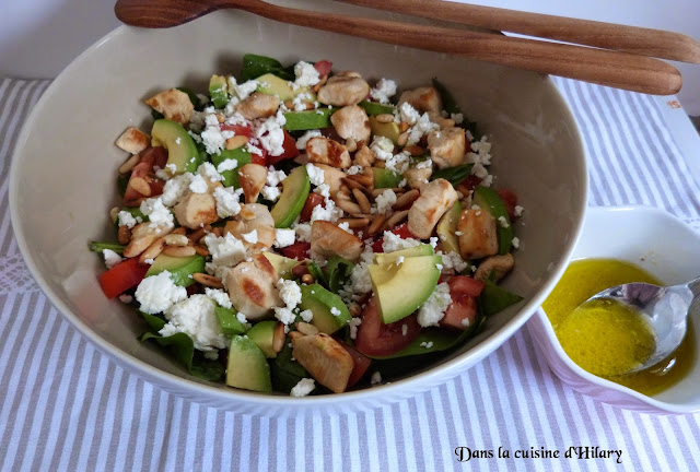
Does the metal spoon at (657,311) fit in 2.1 cm of space side to side? Reply YES or NO. Answer: NO
will need to grip the crumbled feta cheese at (196,322), how wide is it
In cm, please. Answer in a sentence. Answer: Edge to edge, the crumbled feta cheese at (196,322) spans 2.0 cm.
Estimate the true distance between the grilled chicken piece at (254,287) and the crumbled feta cheese at (196,322). In cm, please. Answer in a sentence. Answer: Measured in 3D, the distance from the grilled chicken piece at (254,287) to the crumbled feta cheese at (196,322) is 3.2 cm.
What's the grasp width for the diced tomato at (383,332) in cm? Answer in a sentence. Answer: For the diced tomato at (383,332), the width is 2.8 cm.
